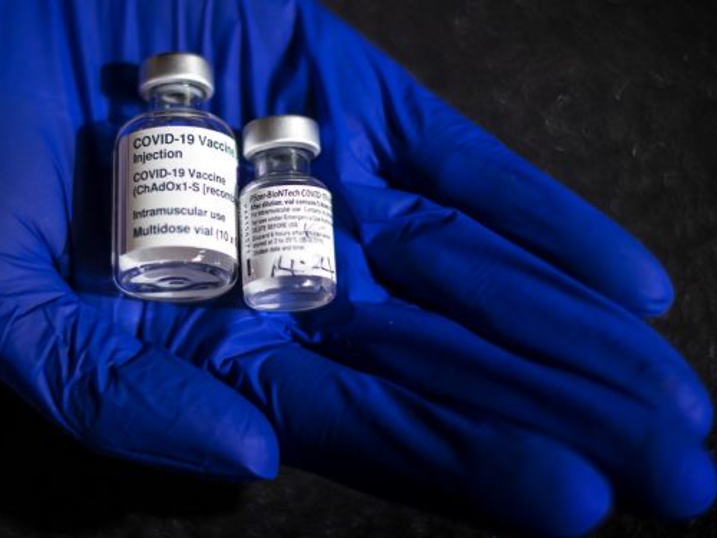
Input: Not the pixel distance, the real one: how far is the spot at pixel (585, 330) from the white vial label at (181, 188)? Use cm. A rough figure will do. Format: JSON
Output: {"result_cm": 7}
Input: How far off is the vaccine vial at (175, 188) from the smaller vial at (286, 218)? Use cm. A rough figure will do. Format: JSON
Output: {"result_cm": 2}
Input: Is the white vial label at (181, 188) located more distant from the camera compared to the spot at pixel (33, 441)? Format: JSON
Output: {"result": false}
